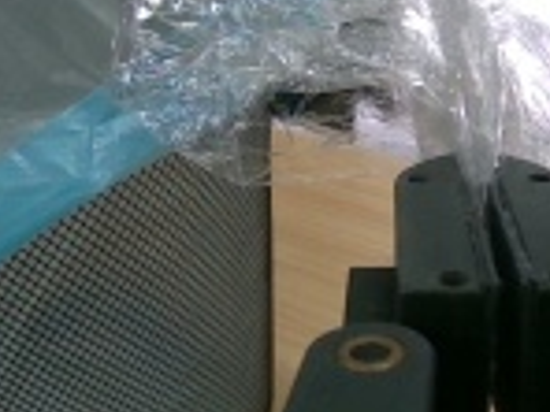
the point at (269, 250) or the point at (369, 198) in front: the point at (269, 250)
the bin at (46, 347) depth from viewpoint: 28 cm
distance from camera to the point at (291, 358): 46 cm
